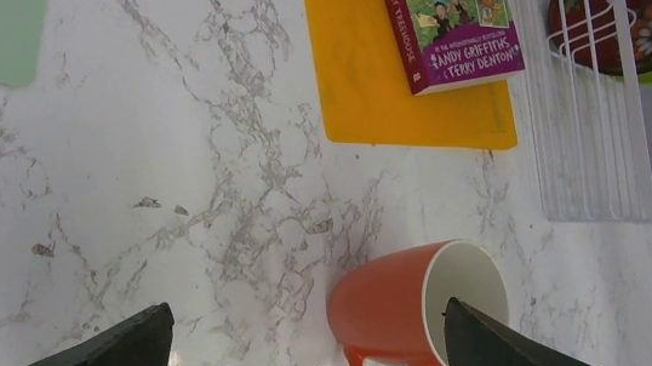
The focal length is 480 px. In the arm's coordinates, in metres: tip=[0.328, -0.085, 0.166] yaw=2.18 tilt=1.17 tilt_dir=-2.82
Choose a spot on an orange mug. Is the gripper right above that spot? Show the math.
Orange mug: at (401, 314)
Spot straight below the gripper: (161, 332)
Error right in the image ≈ 0.112 m
Error up in the image ≈ 0.008 m
Image right, in the arm's axes = (cos(yaw), sin(yaw)) = (cos(2.18), sin(2.18)) = (-0.572, 0.820)
Image up, in the arm's axes = (-sin(yaw), cos(yaw)) = (-0.820, -0.572)
Move = error right * image right + error up * image up = 0.112 * (-0.572, 0.820) + 0.008 * (-0.820, -0.572) = (-0.071, 0.087) m
Target = tip + move = (0.328, -0.085) + (-0.071, 0.087) = (0.257, 0.002) m
Distance to move = sqrt((-0.071)^2 + 0.087^2) = 0.112 m
Lined up (within 0.02 m)? 0.112 >= 0.02, so no
